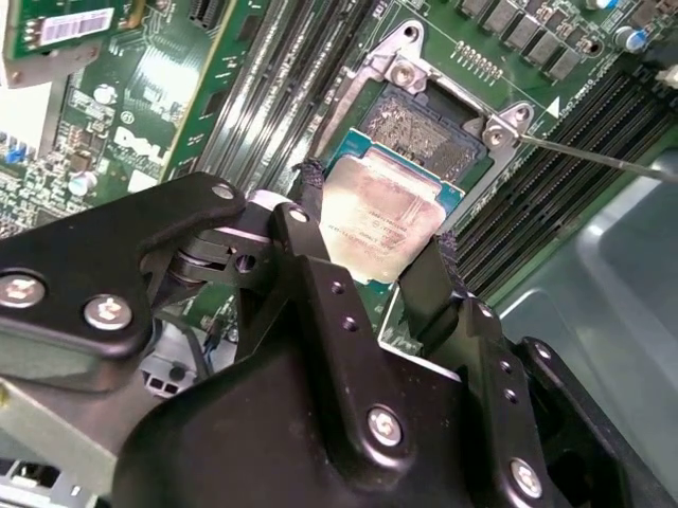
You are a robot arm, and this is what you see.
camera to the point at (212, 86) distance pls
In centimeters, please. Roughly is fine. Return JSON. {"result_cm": 15}
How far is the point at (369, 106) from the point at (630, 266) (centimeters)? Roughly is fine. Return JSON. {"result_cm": 13}
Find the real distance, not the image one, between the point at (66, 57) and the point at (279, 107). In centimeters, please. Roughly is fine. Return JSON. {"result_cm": 7}
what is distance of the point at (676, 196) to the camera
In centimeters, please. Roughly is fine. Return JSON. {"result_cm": 17}
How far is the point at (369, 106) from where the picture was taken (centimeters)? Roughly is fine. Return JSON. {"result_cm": 17}
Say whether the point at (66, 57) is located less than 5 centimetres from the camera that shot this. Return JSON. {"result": false}
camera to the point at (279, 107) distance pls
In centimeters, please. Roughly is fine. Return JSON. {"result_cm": 17}
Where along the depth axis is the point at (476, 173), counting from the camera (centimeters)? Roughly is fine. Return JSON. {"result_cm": 18}
